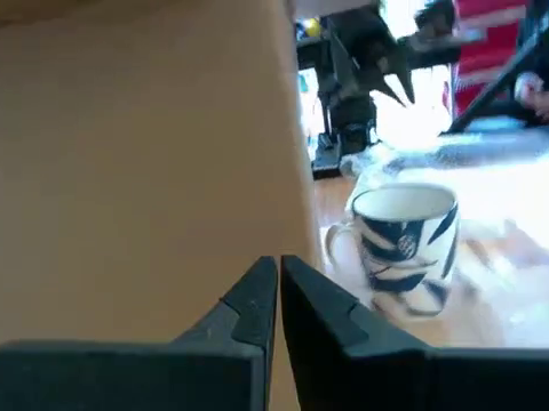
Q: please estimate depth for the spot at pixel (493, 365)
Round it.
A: It's roughly 4 cm from the lens.
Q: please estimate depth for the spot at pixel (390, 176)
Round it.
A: It's roughly 63 cm from the lens.
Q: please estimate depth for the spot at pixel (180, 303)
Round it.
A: It's roughly 17 cm from the lens.
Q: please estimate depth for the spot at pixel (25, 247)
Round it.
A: It's roughly 16 cm from the lens.
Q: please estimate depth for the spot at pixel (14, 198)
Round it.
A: It's roughly 15 cm from the lens.
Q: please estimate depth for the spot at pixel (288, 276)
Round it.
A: It's roughly 9 cm from the lens.
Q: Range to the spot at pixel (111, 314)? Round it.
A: Approximately 17 cm.
